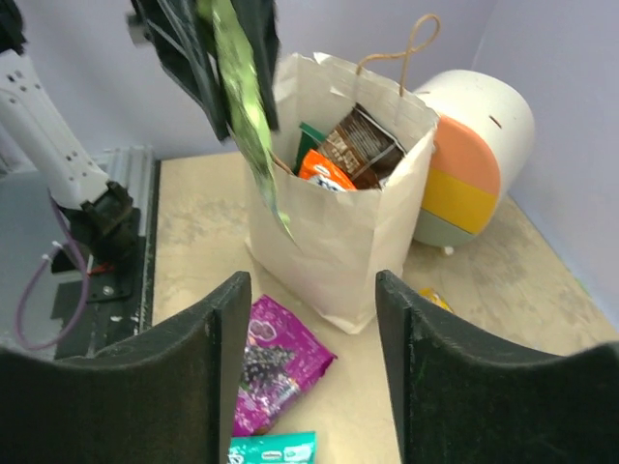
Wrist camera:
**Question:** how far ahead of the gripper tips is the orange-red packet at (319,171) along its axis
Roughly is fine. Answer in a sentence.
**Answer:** Moving straight along its axis, the tool tip reaches the level of the orange-red packet at (319,171) after 32 cm.

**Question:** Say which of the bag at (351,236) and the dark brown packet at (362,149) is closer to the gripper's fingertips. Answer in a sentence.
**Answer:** From the fingertips, the nearer of the bag at (351,236) and the dark brown packet at (362,149) is the bag.

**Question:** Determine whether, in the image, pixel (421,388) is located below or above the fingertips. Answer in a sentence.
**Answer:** In the image, pixel (421,388) is below the fingertips.

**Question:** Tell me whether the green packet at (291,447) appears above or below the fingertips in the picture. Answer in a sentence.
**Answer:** The green packet at (291,447) appears below the fingertips in the picture.

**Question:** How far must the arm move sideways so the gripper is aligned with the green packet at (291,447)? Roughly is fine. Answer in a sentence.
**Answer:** Measured sideways from the fingers, the position of the green packet at (291,447) is 3 cm to the left.

